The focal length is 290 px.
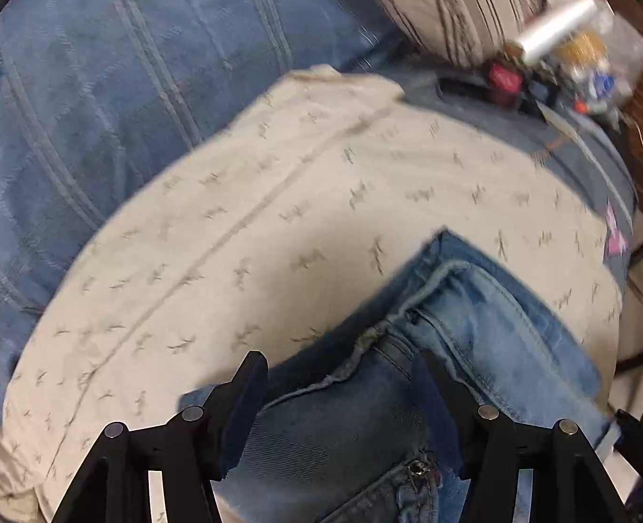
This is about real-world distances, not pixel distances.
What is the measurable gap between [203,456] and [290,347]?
13.5 centimetres

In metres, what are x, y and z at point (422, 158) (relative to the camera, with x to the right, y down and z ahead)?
(0.099, -0.103, 0.267)

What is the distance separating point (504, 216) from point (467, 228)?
0.044 metres

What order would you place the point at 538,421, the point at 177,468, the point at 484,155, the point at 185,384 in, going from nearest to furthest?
the point at 177,468, the point at 538,421, the point at 185,384, the point at 484,155

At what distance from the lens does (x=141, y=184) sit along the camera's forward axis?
326 millimetres

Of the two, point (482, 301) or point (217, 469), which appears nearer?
point (217, 469)

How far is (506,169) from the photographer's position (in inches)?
9.77

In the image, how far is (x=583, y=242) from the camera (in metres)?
0.198

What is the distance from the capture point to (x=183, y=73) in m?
0.288

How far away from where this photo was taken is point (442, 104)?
31.8 centimetres

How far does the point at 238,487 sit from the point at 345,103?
0.384 metres

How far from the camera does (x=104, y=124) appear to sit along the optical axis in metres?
0.265

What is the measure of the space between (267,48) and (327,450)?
0.444 meters

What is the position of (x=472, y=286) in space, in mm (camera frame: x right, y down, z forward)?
(90, 15, 159)

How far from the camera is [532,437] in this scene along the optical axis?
0.058 metres

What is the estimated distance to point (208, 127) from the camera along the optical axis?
1.119ft

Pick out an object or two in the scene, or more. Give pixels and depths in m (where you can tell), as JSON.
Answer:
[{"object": "clear roll", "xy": [557, 23]}, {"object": "red can", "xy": [505, 81], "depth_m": 0.328}]

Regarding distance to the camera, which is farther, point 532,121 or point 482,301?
point 532,121
